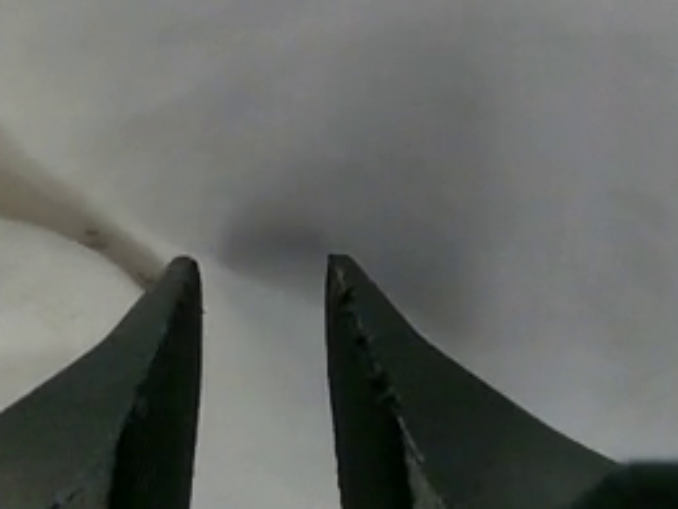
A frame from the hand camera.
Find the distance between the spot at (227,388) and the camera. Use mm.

Depth: 172 millimetres.

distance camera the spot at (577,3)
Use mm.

That's 124 millimetres.

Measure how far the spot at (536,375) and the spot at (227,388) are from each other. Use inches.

That's roughly 2 inches.

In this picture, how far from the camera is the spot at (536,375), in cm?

16 centimetres, roughly.

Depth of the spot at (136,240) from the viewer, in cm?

The spot at (136,240) sits about 16 centimetres away.

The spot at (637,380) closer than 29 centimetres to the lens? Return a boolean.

true

